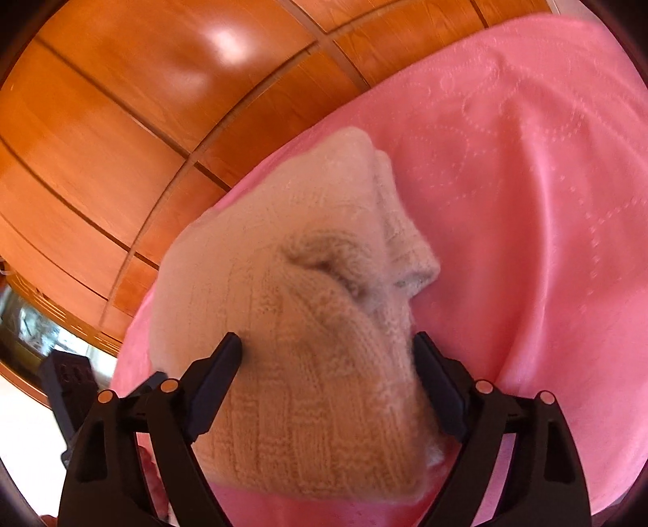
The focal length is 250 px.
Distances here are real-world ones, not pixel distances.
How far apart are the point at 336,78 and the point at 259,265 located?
48.4cm

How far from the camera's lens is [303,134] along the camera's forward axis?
437 millimetres

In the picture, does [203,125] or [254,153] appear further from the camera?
[254,153]

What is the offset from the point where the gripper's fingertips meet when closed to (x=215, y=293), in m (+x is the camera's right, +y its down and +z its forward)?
(-0.077, -0.022, 0.036)

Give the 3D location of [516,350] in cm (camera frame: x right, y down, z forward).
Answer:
(9.7, 3.9, 9.0)

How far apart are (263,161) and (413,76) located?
1.206 feet

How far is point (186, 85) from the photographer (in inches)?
13.65

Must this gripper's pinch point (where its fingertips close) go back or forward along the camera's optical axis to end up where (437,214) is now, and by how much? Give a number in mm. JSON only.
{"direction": "forward", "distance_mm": 34}

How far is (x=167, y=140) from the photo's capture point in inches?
16.85

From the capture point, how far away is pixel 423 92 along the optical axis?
25.9 centimetres

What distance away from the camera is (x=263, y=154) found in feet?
1.684

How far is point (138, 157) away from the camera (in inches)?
17.01

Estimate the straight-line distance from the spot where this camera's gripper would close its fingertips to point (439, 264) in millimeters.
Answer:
79

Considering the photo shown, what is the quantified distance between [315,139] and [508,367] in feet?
1.349

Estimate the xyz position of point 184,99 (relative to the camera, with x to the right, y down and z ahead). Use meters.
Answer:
(-0.291, -0.367, 0.368)

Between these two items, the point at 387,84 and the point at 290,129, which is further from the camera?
the point at 290,129

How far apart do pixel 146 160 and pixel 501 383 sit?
2.319ft

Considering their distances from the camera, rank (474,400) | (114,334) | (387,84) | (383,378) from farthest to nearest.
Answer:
(114,334), (387,84), (383,378), (474,400)

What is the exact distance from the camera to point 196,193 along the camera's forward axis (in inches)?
21.75

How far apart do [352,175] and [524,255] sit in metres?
0.115

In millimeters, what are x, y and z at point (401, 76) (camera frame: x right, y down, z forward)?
(145, -357, 326)

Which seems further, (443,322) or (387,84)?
(387,84)

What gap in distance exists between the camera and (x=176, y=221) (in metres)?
0.600

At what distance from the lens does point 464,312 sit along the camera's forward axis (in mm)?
118

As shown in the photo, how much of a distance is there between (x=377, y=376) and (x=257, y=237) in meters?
0.113

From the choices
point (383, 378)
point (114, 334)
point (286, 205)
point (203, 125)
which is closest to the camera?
point (383, 378)

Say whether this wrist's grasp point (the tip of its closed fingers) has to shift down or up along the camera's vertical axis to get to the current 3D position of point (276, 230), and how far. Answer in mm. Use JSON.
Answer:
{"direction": "up", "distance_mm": 61}
